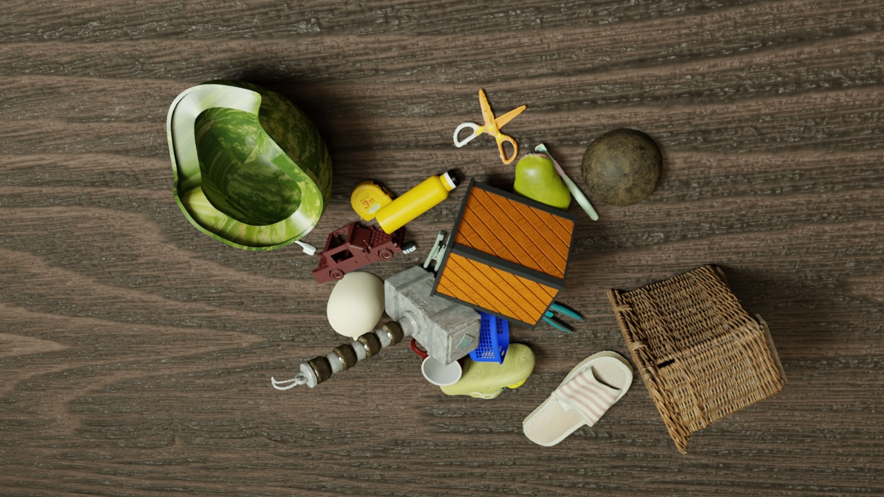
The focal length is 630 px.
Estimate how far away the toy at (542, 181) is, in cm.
97.9
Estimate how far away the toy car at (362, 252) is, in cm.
108.5
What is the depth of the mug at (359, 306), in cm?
113.4
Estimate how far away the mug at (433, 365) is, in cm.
115.6
